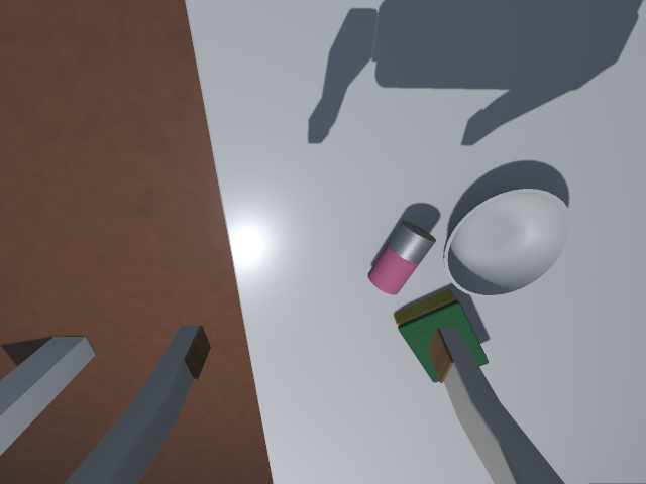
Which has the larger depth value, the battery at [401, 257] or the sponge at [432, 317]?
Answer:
The sponge
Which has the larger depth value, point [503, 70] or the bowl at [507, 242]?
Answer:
The bowl at [507, 242]
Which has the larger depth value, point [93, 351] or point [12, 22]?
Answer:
Point [93, 351]
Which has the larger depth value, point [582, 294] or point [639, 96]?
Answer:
Point [582, 294]
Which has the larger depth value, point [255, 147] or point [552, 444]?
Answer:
Point [552, 444]
